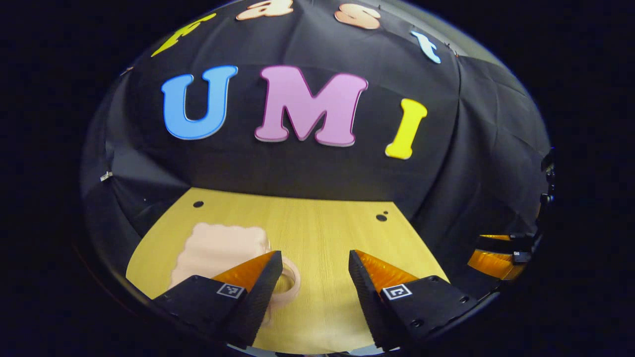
**From this vantage point, how far off is the black cloth wall @ (317, 168)? I need it in cm.**
61.6 cm

**Along the viewing direction, how far away is the pale wooden counter @ (322, 233)? I need it in cm.**
57.3 cm

**100 cm: is pixel (387, 102) farther than that from the camera?**
no

**Need the closer of pixel (275, 242) and pixel (347, 66) to the camera.**
pixel (347, 66)

**Estimate how far from the lens pixel (227, 99) is. I need it in cm.**
39.2 cm

